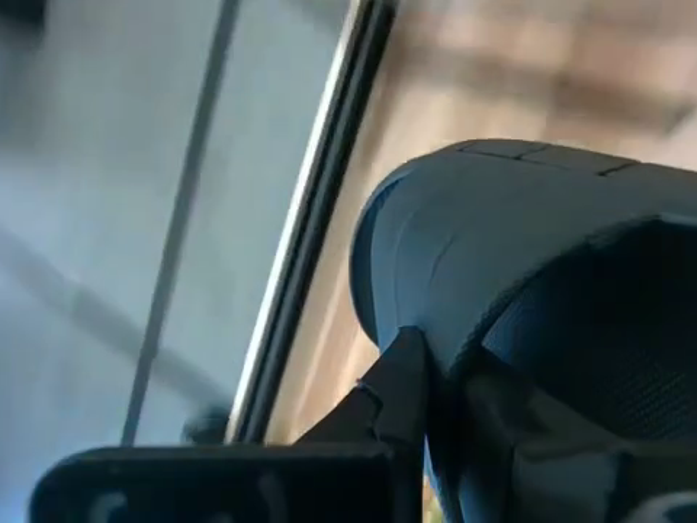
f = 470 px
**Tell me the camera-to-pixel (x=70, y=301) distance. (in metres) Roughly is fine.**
approx. 2.1m

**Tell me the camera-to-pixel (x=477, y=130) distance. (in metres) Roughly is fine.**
approx. 0.3m

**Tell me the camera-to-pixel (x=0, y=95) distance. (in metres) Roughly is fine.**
approx. 2.3m

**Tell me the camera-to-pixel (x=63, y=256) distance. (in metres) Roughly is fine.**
approx. 2.1m

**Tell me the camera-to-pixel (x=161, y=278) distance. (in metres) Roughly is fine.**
approx. 1.8m

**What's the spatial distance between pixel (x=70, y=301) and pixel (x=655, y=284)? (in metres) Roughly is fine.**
approx. 2.3m

